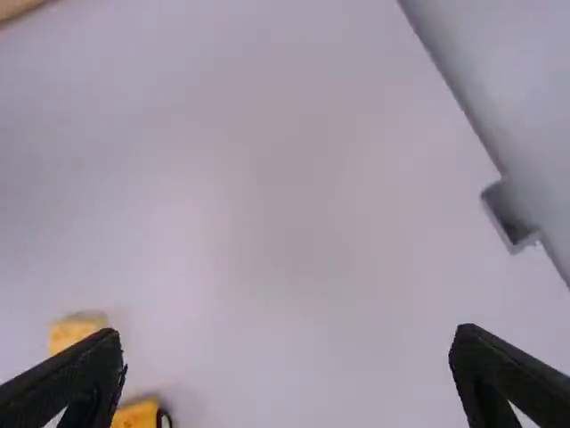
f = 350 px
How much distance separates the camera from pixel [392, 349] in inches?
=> approximately 12 inches
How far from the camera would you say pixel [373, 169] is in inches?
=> approximately 12 inches
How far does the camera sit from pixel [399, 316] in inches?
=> approximately 12 inches
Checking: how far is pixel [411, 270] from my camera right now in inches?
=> approximately 12 inches
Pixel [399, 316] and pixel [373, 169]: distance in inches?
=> approximately 5 inches
